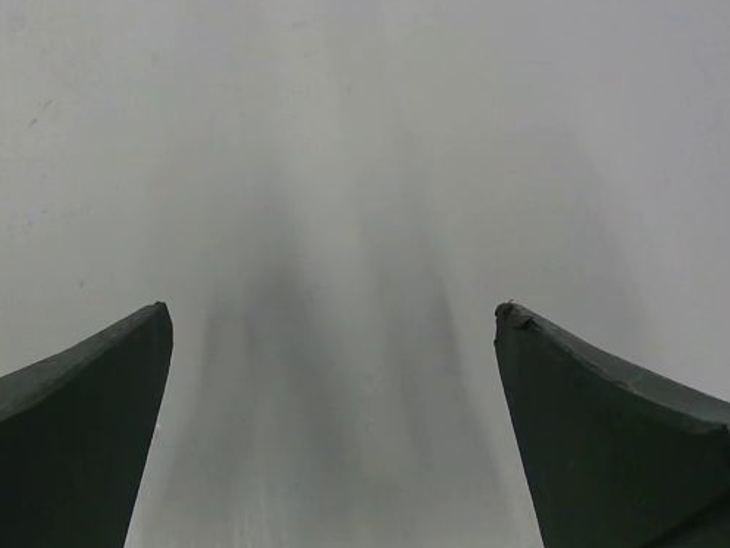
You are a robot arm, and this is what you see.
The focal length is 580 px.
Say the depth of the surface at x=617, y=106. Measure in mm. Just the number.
226
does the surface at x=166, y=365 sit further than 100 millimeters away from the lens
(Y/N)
Y
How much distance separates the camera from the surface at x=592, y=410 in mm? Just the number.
96
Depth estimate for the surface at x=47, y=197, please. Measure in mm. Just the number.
180
